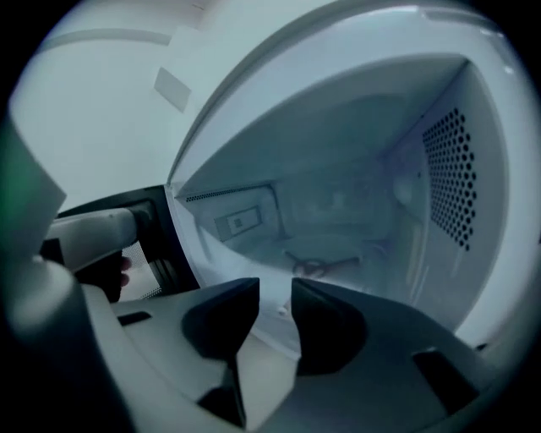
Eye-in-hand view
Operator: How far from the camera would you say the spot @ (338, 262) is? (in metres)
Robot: 0.199 metres.
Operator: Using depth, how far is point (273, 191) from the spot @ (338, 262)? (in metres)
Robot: 0.244 metres.
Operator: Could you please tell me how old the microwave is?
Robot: I'm sorry, but the microwave's age can't be told from this photo.
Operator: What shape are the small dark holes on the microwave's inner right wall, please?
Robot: They look round.
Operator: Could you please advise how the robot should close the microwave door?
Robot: Please move the gripper clear of the opening first, then push the door gently until it latches.
